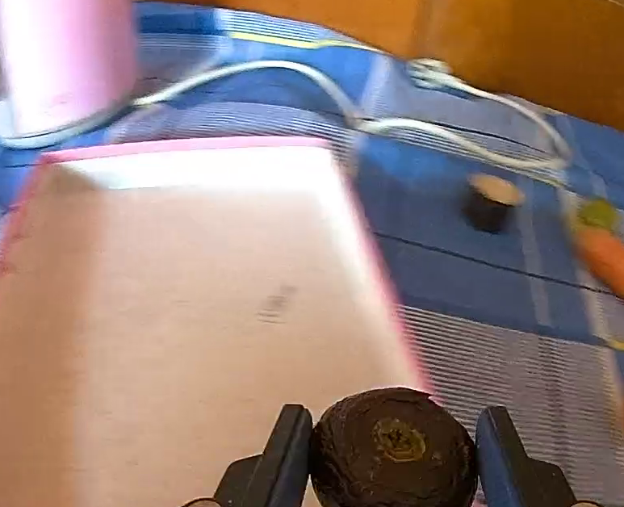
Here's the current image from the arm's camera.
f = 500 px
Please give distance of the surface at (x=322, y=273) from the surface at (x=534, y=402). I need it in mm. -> about 127 mm
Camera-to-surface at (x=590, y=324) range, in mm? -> about 259 mm
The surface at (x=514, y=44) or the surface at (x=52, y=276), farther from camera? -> the surface at (x=514, y=44)
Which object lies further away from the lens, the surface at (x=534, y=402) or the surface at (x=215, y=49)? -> the surface at (x=215, y=49)
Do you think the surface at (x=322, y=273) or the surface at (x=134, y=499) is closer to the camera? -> the surface at (x=134, y=499)
